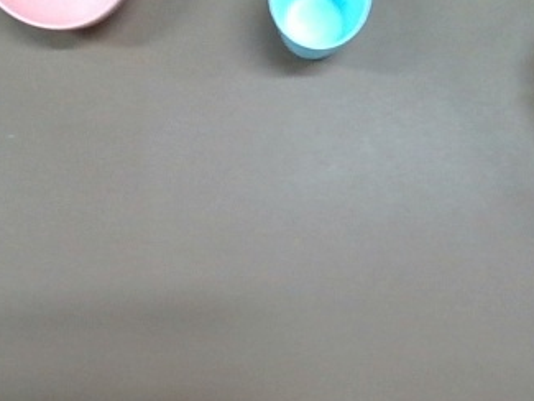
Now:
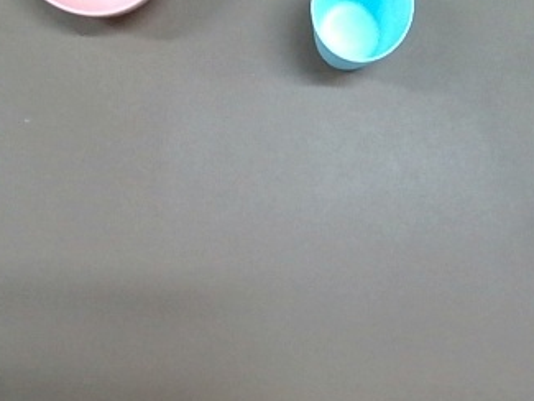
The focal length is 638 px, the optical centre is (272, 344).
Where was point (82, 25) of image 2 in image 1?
[55, 39]
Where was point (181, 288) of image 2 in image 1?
[172, 285]
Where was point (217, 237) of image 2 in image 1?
[203, 233]
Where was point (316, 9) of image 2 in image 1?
[276, 3]
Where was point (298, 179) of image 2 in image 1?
[276, 170]
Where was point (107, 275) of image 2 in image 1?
[100, 278]
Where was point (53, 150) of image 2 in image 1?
[38, 162]
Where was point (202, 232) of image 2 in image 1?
[188, 229]
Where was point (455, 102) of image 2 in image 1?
[424, 81]
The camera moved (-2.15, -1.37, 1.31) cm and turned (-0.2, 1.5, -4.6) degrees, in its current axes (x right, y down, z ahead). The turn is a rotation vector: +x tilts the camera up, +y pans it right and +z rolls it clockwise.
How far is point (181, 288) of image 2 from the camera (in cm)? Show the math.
Match in image 1: (172, 285)
Lens distortion: small
With the camera's turn undone = (172, 285) rotated by (0.2, -1.5, 4.6) degrees = (160, 274)
Disparity in x = 160 - 181 = -21 px
Pixels from centre = 160 - 272 = -112 px
Depth = (focal length * move right - pixels from centre * move ahead) / disparity = (638 * (-2.15) - (-112) * 1.31) / (-21) = (-1371.7 - (-146.72)) / (-21) = -1224.98 / (-21) = 58.3 cm
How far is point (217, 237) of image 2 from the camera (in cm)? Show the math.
Match in image 1: (203, 233)
Lens distortion: small
With the camera's turn undone = (203, 233) rotated by (0.2, -1.5, 4.6) degrees = (195, 225)
Disparity in x = 195 - 217 = -22 px
Pixels from centre = 195 - 272 = -77 px
Depth = (focal length * move right - pixels from centre * move ahead) / disparity = (638 * (-2.15) - (-77) * 1.31) / (-22) = (-1371.7 - (-100.87)) / (-22) = -1270.83 / (-22) = 57.8 cm
